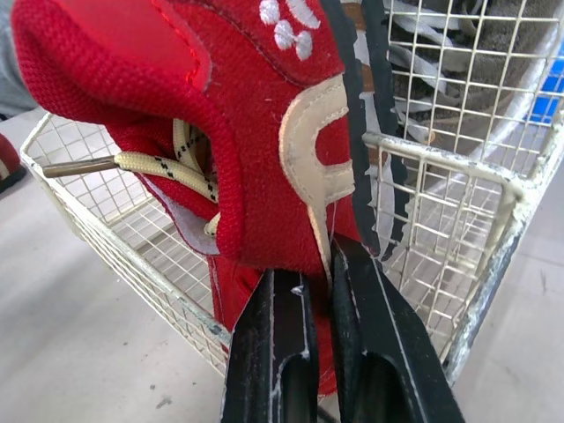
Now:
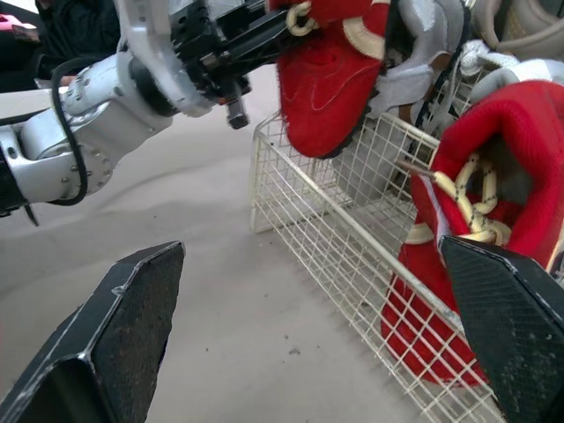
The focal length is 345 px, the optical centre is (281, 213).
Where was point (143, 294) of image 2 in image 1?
on the gripper
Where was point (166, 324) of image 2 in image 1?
on the gripper
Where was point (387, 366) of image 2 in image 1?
hidden
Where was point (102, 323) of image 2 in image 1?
on the gripper
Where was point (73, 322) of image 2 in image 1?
on the gripper
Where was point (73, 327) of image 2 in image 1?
on the gripper
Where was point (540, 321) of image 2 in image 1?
on the gripper
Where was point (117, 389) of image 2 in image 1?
on the gripper
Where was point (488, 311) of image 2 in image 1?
on the gripper
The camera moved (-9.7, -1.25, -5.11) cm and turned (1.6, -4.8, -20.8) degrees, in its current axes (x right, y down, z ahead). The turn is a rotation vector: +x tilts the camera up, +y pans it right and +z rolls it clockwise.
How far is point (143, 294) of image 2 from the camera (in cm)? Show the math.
Same point in image 1: it moves with the camera, so can't triangulate
Depth ≈ 7.4 cm
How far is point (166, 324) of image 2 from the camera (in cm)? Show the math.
Same point in image 1: it moves with the camera, so can't triangulate
Depth ≈ 8.6 cm
